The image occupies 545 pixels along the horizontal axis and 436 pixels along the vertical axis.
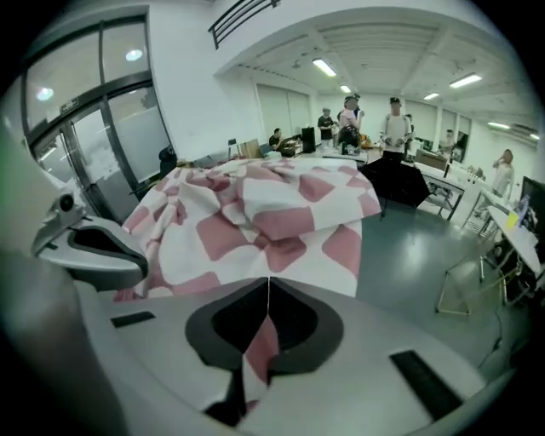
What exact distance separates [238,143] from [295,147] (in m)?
2.809

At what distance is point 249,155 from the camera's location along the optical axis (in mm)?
2501

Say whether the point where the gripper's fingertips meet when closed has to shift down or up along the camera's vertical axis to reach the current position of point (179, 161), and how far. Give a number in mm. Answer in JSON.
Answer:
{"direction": "up", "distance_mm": 1011}

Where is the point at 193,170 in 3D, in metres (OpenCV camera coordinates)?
(-0.341, -0.198, 0.508)

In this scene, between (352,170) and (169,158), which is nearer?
(352,170)

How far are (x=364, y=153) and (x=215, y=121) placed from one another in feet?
9.490

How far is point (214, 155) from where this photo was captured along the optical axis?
7.330 feet

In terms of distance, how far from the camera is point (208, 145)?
2.383 metres

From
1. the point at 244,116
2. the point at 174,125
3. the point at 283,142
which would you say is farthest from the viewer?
the point at 283,142

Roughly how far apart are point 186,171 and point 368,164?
169.2 centimetres

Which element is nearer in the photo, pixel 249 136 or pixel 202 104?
pixel 202 104

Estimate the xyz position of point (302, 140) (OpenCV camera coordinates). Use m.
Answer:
(1.400, -3.228, 5.061)

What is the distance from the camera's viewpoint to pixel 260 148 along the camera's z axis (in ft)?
10.848

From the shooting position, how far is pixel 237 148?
270.3cm

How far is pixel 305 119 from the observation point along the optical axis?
5.119 m

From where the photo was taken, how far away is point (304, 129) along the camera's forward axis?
4753 mm

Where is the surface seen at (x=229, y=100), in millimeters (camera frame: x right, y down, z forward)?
(-950, -2675, 2325)

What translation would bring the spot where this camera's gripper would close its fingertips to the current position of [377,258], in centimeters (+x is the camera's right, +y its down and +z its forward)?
(87.4, 29.8, 73.1)

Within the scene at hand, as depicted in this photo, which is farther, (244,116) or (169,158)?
(244,116)

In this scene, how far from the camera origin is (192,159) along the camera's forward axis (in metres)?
2.243

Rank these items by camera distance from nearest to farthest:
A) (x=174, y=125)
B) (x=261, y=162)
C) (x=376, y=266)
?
(x=261, y=162) < (x=376, y=266) < (x=174, y=125)

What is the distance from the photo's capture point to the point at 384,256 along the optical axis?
82.6 centimetres

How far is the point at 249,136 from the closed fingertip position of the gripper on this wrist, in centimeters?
374.1

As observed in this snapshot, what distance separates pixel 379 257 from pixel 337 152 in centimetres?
155.1

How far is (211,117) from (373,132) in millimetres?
6388

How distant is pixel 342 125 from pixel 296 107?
166.74 inches

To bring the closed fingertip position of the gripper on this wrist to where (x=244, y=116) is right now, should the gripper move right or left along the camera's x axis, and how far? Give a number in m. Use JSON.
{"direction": "left", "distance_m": 0.648}
